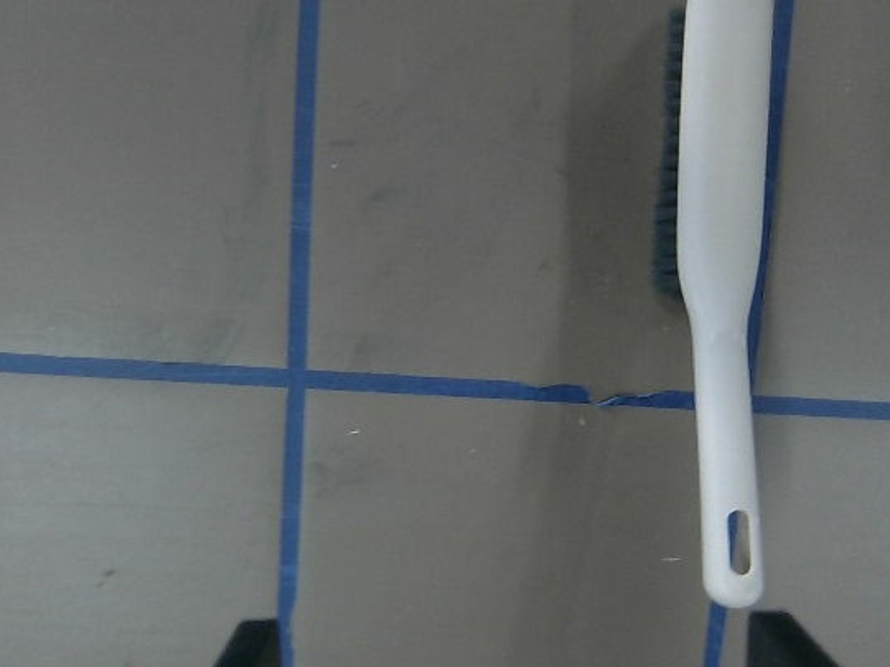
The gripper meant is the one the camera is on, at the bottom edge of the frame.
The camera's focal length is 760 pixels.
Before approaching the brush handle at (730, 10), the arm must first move 11 cm right and 19 cm up.
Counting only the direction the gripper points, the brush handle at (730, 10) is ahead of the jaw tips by 19 cm.
